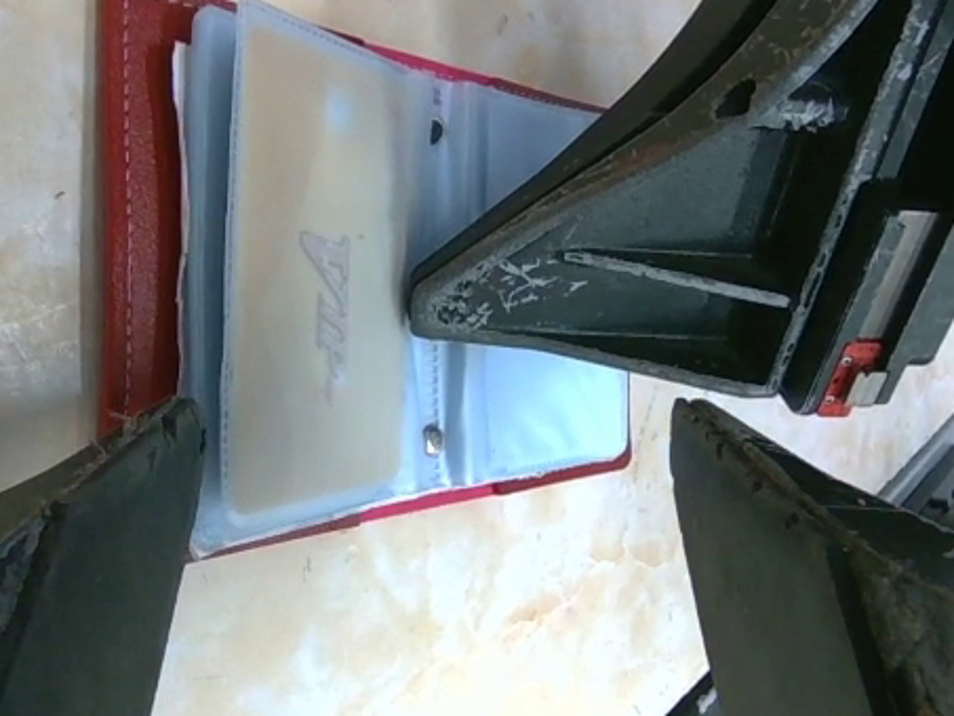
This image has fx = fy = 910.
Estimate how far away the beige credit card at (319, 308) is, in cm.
17.9
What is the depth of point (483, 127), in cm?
22.2
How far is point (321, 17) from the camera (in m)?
0.192
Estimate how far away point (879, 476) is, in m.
0.451
